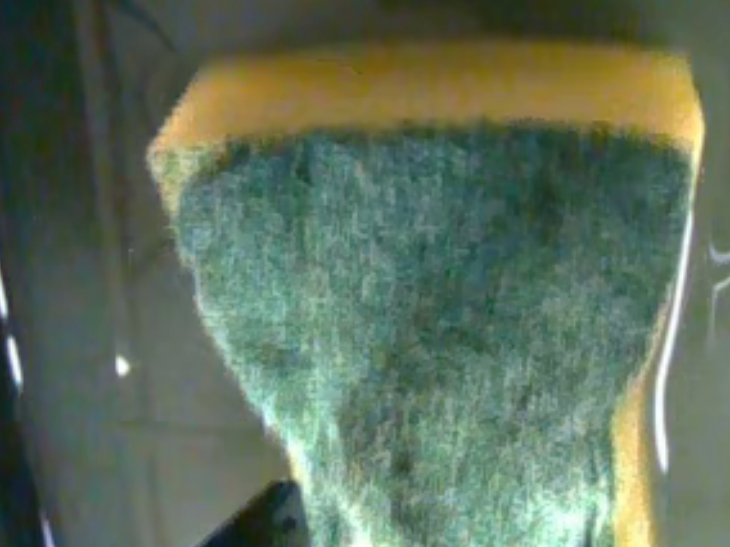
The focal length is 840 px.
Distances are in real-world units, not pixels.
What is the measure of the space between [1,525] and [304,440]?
6.5 centimetres

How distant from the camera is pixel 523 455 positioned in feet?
0.299

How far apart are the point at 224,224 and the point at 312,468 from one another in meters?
0.031

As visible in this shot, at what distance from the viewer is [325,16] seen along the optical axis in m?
0.097

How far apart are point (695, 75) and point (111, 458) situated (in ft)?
0.342

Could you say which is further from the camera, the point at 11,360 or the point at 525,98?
the point at 11,360

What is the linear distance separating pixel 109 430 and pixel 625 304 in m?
0.088

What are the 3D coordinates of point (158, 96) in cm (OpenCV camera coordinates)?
(-2.4, -2.2, 10.7)

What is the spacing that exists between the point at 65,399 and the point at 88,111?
0.047 meters

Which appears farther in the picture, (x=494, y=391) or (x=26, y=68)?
(x=26, y=68)

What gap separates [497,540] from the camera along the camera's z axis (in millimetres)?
98

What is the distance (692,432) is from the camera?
4.55 inches

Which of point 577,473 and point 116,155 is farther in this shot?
point 116,155

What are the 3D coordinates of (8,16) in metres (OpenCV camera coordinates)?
(-0.041, -0.030, 0.105)

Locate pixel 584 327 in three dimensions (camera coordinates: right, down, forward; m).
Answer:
(0.022, 0.005, 0.082)

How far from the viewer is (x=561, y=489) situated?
93mm

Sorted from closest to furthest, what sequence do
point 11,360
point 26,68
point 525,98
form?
point 525,98, point 26,68, point 11,360

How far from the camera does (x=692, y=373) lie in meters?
0.111

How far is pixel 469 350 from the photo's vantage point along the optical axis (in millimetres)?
86

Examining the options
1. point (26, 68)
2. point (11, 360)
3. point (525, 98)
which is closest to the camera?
point (525, 98)

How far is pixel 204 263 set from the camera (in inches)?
3.53

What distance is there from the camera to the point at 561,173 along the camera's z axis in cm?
7.7

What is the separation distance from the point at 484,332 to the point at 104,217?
0.191 ft
